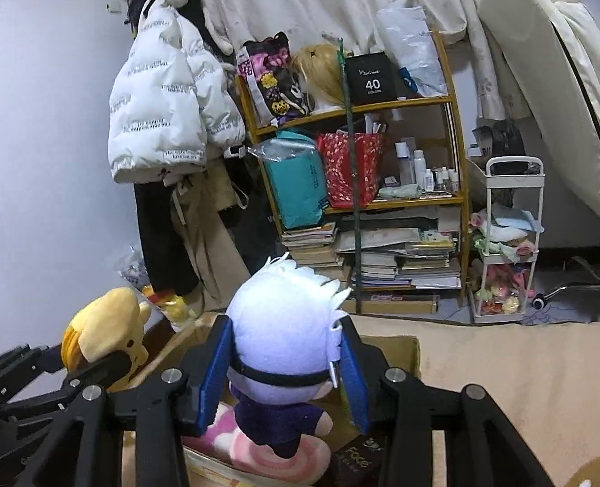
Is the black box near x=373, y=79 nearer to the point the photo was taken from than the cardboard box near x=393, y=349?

no

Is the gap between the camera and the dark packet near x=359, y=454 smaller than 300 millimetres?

yes

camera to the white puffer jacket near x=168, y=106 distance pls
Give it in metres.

Roughly 0.636 metres.

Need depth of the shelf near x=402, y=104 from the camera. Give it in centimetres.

73.3 centimetres.

